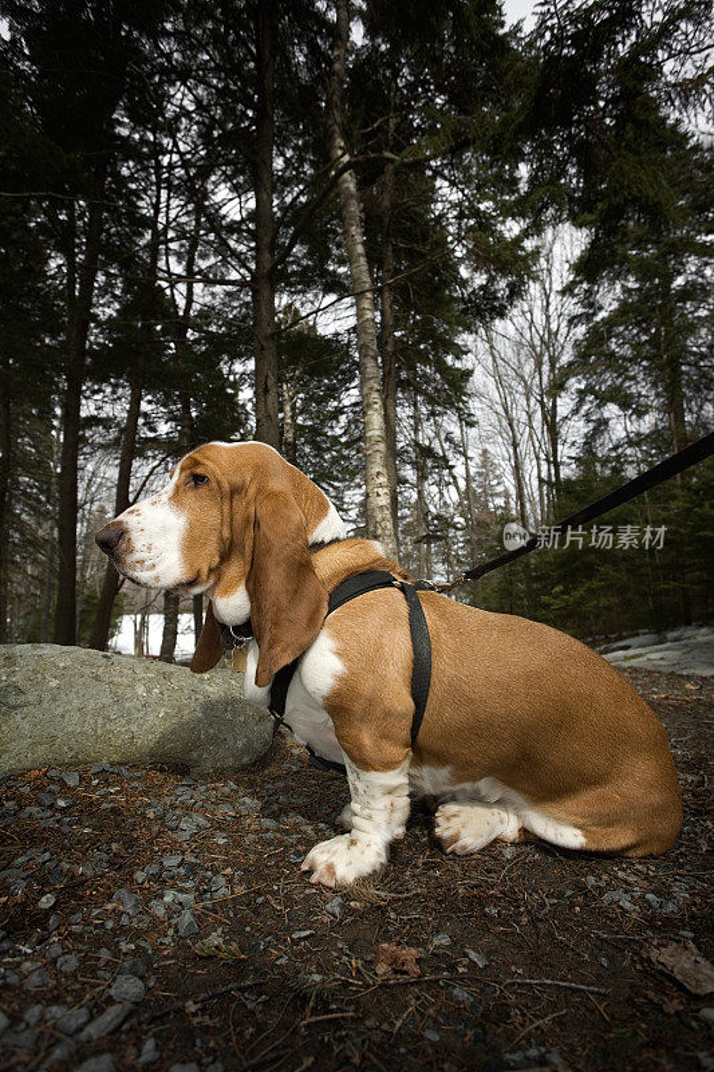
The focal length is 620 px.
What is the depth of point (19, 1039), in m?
0.434
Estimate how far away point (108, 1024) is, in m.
0.450
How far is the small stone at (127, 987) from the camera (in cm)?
47.9
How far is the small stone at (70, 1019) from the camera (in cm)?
44.8
